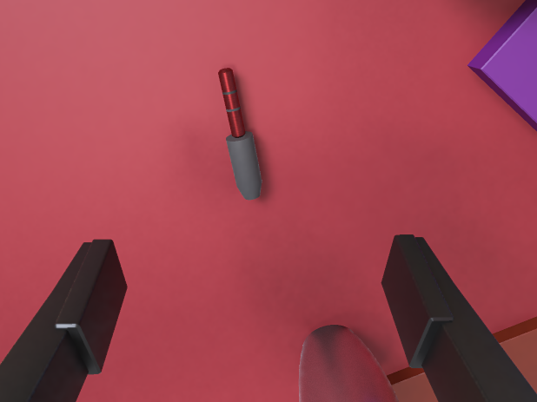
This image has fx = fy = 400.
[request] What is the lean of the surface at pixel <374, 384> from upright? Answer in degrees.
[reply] 2
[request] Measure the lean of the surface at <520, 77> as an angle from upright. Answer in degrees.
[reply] 90
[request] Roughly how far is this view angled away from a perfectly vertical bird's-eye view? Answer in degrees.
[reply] 28
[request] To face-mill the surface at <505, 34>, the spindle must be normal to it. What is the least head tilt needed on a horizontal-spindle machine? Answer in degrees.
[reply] 1
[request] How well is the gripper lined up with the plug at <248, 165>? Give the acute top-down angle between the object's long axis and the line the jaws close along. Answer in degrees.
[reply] 80
